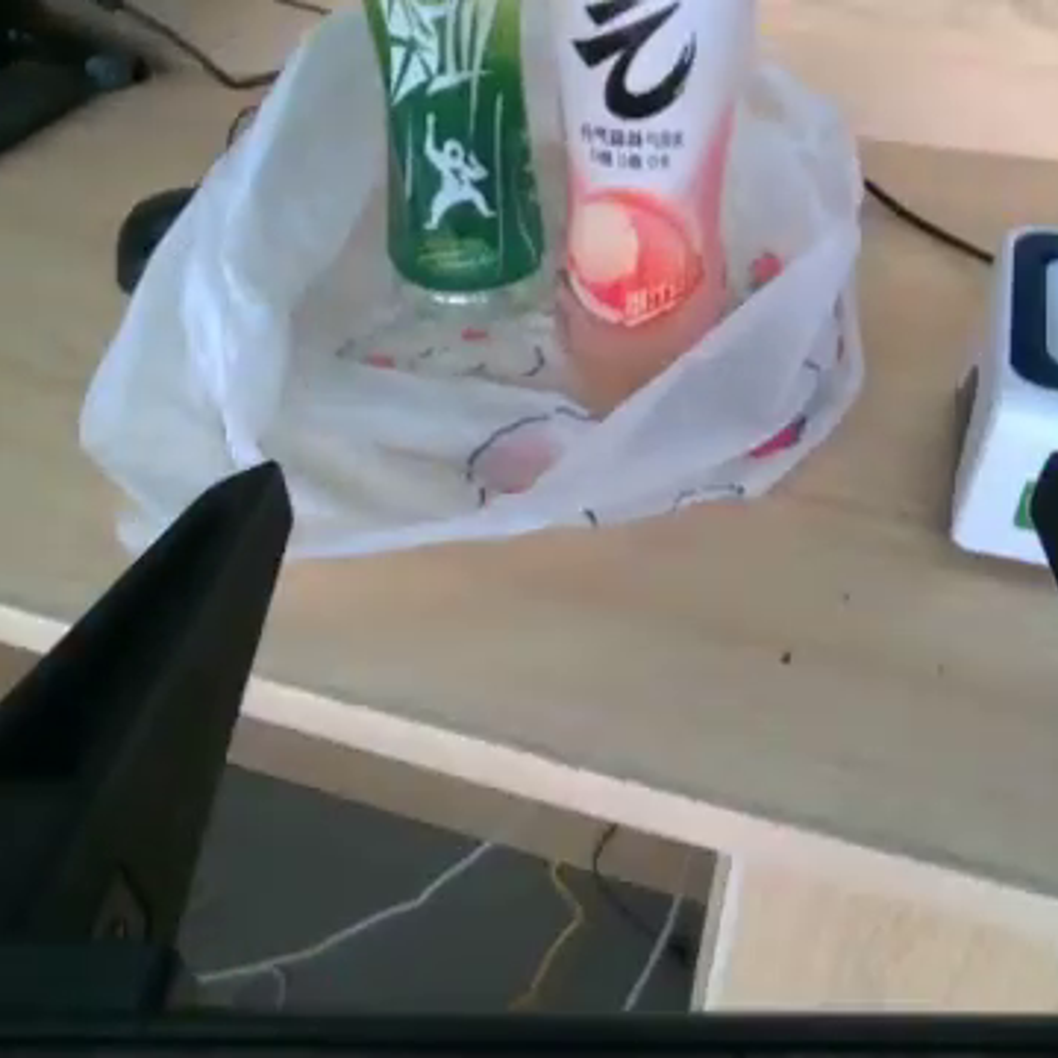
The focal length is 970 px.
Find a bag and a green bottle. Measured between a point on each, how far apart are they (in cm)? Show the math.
Bag: pixel (415, 424), depth: about 35.9 cm
Green bottle: pixel (442, 171), depth: about 39.1 cm
Difference across the image: about 10.6 cm
Depth difference = 39.1 - 35.9 = 3.2 cm
Straight-line distance = sqrt(difference across the image^2 + depth difference^2) = sqrt(10.6^2 + 3.2^2) = 11.1 cm
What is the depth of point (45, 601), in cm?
31.1
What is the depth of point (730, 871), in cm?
27.4
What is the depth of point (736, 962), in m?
0.315
